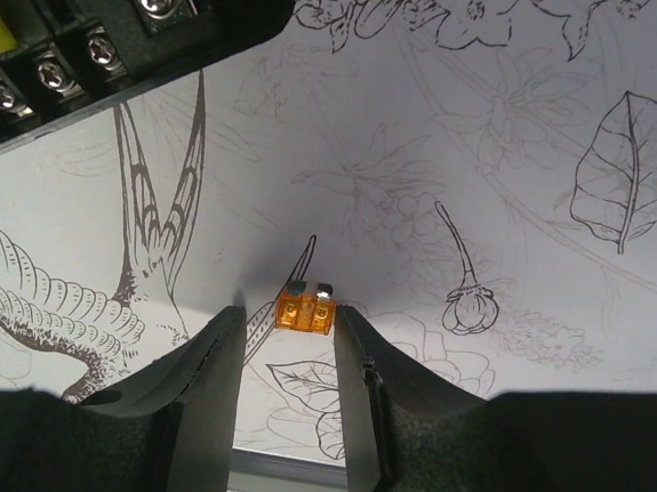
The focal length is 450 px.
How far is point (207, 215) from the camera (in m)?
0.131
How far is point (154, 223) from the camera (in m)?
0.132
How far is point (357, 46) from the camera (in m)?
0.106
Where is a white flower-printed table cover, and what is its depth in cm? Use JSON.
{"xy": [449, 142], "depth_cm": 11.9}
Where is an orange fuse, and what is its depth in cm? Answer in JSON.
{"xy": [303, 311], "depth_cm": 14.6}
